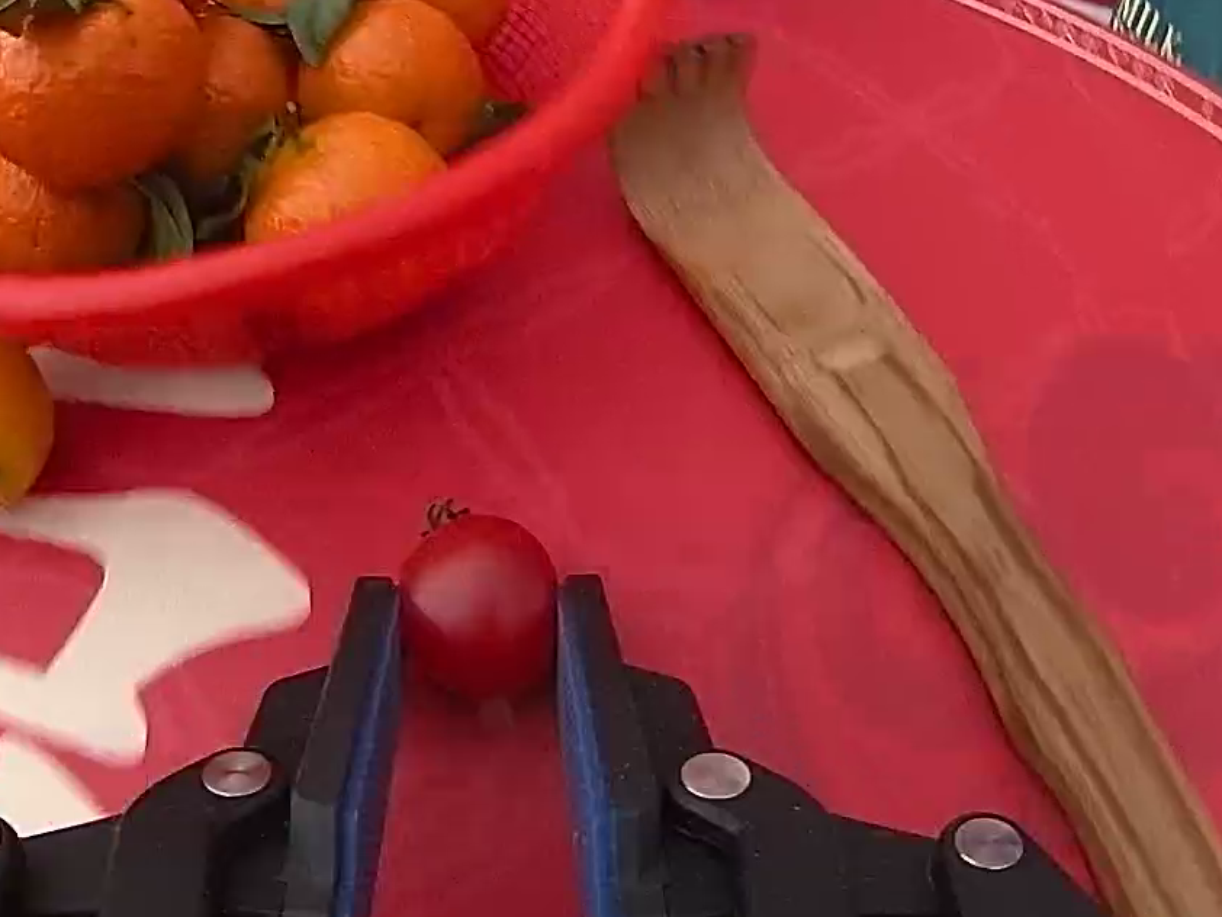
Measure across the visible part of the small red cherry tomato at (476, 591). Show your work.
Real span ≈ 2.6 cm
Endpoints: (470, 701), (481, 514)
Apparent span = √((481 - 470)² + (701 - 514)²) = 187 px
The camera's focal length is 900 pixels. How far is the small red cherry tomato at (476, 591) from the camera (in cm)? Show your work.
Depth = focal length · real span / apparent span = 900 · 2.6 / 187 = 12.5 cm
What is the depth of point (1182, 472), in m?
0.13
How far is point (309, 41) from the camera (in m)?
0.16
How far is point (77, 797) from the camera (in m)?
0.12
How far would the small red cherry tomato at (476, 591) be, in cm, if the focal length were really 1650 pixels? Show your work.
Depth = focal length · real span / apparent span = 1650 · 2.6 / 187 = 22.9 cm
